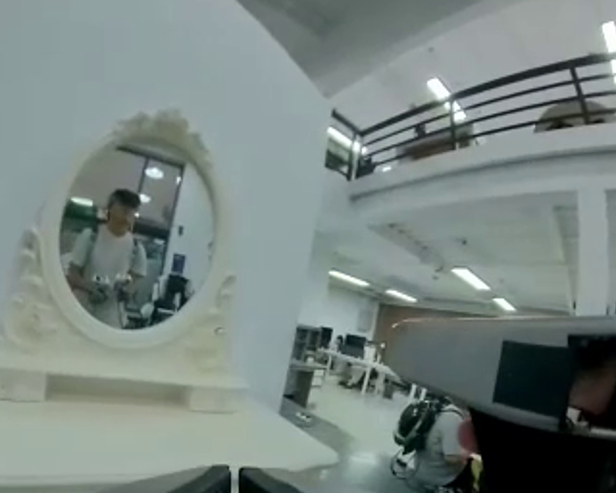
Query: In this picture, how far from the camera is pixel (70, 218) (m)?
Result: ~0.637 m
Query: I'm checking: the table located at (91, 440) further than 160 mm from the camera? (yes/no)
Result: Yes
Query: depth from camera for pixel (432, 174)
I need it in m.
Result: ~2.999 m
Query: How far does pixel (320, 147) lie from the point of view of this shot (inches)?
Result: ~48.6 in
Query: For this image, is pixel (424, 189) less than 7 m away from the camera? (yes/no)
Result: Yes
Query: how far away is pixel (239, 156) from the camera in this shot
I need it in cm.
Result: ~97.9 cm
